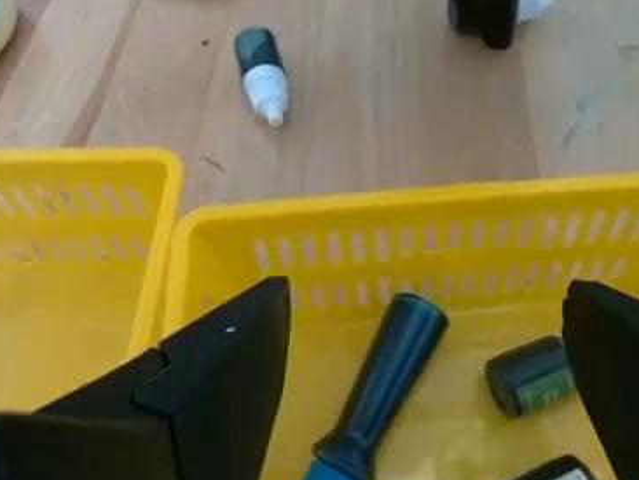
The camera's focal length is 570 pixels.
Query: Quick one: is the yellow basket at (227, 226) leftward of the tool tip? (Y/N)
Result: Y
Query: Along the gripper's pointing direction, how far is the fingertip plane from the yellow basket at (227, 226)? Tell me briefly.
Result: 4.2 centimeters or so.
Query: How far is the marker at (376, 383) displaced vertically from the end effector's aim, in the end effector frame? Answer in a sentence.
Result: The marker at (376, 383) is 5.3 centimeters down.
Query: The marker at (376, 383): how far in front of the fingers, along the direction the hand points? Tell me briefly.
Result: Still 4.2 centimeters.
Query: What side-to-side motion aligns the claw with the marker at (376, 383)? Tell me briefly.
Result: 0.9 centimeters left to line up with the marker at (376, 383).
